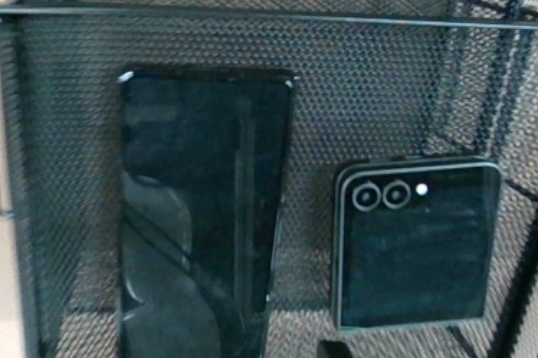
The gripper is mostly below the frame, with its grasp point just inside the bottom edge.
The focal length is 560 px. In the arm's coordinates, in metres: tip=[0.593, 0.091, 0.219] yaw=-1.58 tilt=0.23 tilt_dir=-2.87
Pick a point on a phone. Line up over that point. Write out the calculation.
Phone: pixel (413, 236)
Where the gripper would land: (155, 227)
Offset right in the image ≈ 0.114 m
Offset up in the image ≈ -0.009 m
Image right, in the arm's axes = (cos(yaw), sin(yaw)) = (cos(-1.58), sin(-1.58)) = (-0.009, -1.000)
Image up, in the arm's axes = (-sin(yaw), cos(yaw)) = (1.000, -0.009)
Move = offset right × image right + offset up × image up = 0.114 × (-0.009, -1.000) + (-0.009) × (1.000, -0.009) = (-0.010, -0.114) m
New position = tip + move = (0.593, 0.091) + (-0.010, -0.114) = (0.583, -0.023) m
Length of the move = √((-0.010)² + (-0.114)²) = 0.114 m
Lined up before moving (within 0.02 m)? 0.114 ≥ 0.02, so no
